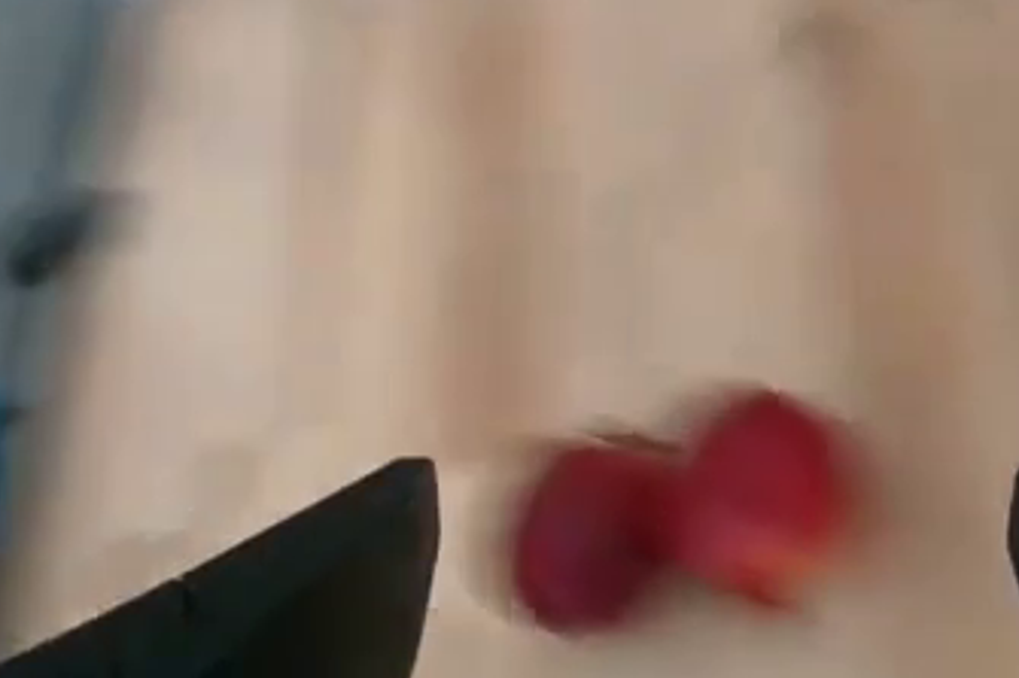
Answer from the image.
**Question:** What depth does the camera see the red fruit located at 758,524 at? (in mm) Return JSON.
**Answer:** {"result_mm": 214}

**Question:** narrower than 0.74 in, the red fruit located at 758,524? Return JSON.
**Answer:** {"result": false}

